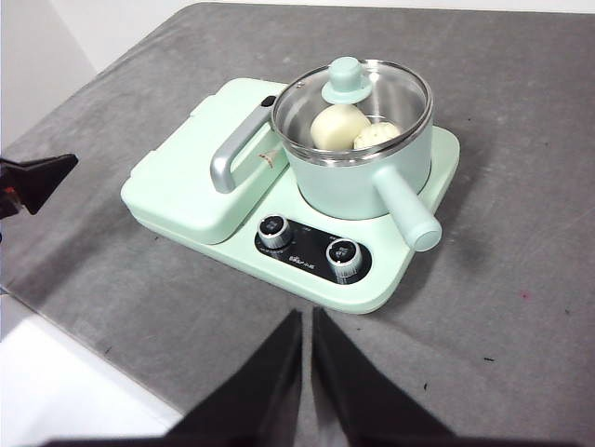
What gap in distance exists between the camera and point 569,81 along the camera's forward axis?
22.63 inches

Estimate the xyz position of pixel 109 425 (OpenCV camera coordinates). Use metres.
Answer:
(-0.196, 0.203, 0.422)

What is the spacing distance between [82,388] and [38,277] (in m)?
0.202

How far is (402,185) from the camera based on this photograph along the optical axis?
0.378 m

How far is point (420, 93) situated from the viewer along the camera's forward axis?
41.0 centimetres

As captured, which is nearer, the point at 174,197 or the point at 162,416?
the point at 162,416

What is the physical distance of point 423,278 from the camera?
443 millimetres

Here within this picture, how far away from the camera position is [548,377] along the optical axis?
35.8 centimetres

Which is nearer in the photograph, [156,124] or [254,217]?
[254,217]

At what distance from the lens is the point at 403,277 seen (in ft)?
1.476

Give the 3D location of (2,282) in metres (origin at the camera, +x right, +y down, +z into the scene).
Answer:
(-0.422, 0.084, 0.585)

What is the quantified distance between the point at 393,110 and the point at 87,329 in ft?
1.423

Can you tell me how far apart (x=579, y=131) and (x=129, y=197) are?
55.5cm

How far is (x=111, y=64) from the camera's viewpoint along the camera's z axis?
947 mm

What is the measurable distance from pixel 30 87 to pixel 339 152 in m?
1.376

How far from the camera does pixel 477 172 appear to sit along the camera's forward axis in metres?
0.514

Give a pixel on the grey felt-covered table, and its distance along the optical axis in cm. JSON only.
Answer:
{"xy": [521, 141], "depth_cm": 52.9}
